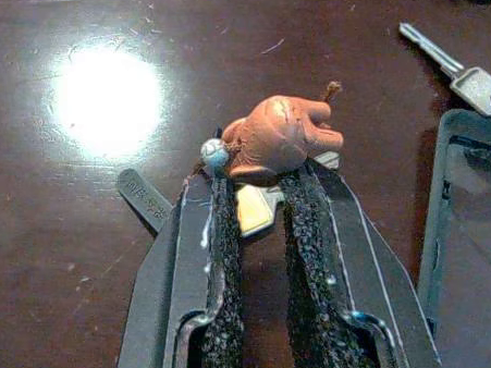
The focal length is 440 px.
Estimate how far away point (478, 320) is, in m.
0.125
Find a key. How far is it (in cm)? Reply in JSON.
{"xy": [479, 89], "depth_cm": 15.5}
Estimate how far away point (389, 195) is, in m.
0.139
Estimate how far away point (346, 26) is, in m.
0.168
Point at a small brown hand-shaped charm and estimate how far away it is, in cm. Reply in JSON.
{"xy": [285, 131], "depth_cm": 8.5}
